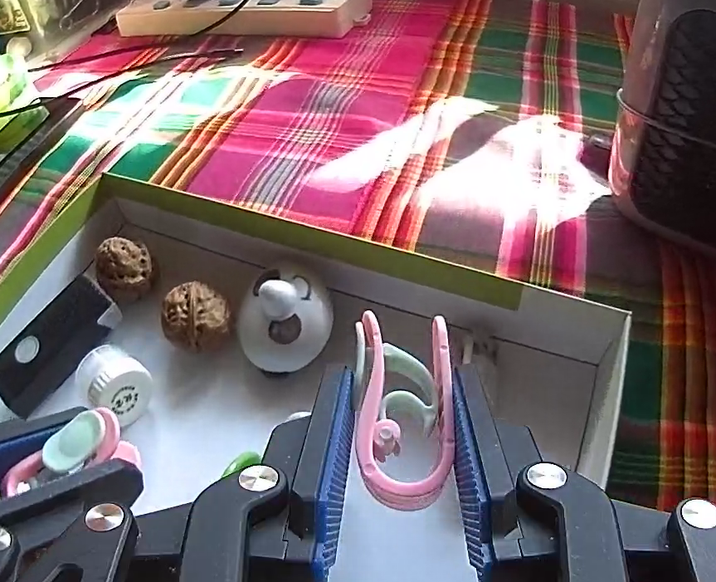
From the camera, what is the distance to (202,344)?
0.19 m

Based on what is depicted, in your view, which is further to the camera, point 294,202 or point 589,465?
point 294,202

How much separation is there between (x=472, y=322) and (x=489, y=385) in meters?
0.03

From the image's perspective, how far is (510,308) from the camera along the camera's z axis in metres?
0.17

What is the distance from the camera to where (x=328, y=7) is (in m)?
0.35

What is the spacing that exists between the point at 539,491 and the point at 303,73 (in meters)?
0.32

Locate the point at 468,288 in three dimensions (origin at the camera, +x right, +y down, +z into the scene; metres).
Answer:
(0.038, -0.001, 0.174)

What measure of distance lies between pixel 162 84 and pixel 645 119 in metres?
0.33

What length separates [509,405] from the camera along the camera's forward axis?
17.2cm

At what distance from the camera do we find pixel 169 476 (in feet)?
0.55

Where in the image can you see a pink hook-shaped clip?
(398,426)

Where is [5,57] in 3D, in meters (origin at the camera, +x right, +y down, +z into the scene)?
(-0.312, -0.192, 0.331)

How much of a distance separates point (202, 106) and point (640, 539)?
0.33m

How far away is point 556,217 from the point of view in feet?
0.74

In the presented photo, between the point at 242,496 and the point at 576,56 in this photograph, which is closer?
the point at 242,496

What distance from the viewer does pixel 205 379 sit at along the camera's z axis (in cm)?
19.2

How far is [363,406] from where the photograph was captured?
0.380 feet

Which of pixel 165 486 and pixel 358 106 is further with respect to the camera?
pixel 358 106
